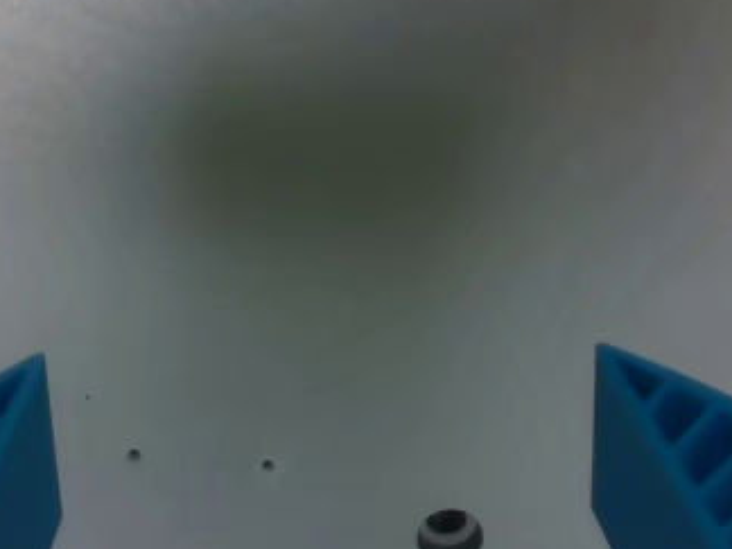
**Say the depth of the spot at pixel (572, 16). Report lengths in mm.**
330 mm.

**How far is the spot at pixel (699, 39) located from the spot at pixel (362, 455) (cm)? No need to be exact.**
14 cm.

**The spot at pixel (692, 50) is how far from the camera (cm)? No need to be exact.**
33 cm.

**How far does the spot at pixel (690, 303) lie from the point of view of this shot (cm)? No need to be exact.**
36 cm.

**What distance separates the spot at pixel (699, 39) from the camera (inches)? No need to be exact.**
13 in.

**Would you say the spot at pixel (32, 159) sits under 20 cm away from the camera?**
No.

